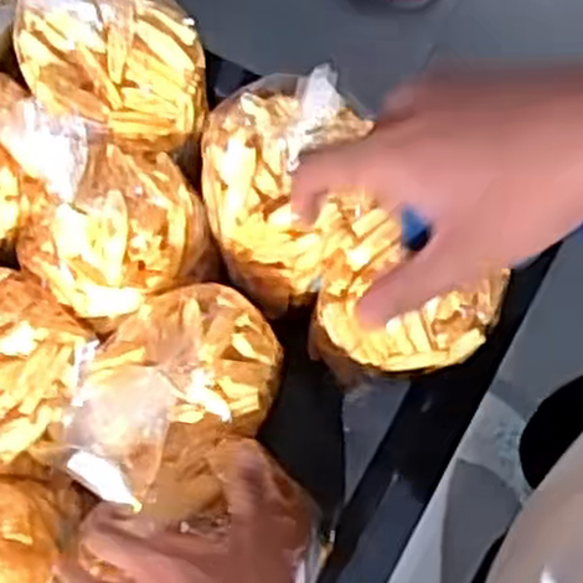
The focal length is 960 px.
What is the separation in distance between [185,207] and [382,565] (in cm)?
28.2

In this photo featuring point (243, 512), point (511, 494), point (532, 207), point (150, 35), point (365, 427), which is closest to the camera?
point (532, 207)

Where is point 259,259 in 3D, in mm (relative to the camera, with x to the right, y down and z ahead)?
(-22, -22, 659)

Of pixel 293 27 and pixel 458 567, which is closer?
pixel 458 567

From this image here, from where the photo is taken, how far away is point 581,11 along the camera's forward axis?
196.4 cm

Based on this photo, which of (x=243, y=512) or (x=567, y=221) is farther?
(x=243, y=512)

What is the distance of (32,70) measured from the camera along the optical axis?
2.139 ft

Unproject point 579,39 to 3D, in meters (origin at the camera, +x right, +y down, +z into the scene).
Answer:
(0.602, -0.527, 2.023)

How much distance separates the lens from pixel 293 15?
1.73 meters

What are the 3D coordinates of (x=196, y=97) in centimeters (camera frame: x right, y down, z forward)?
(-6.8, -14.0, 69.2)

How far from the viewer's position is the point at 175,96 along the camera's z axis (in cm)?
68.5

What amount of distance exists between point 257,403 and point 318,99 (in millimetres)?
195

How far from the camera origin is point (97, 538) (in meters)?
0.52

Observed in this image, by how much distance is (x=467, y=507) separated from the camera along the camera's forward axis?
1.37m

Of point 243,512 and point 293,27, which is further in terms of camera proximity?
point 293,27

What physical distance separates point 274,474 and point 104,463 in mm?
115

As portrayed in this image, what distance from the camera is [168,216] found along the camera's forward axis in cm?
65.6

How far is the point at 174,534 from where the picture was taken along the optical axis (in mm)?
551

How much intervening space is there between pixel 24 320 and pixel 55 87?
0.16 meters

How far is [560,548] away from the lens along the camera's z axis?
478 mm

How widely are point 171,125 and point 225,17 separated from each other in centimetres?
108.3

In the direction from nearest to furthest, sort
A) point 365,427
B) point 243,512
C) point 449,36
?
1. point 243,512
2. point 365,427
3. point 449,36

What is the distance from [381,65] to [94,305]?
1313 millimetres
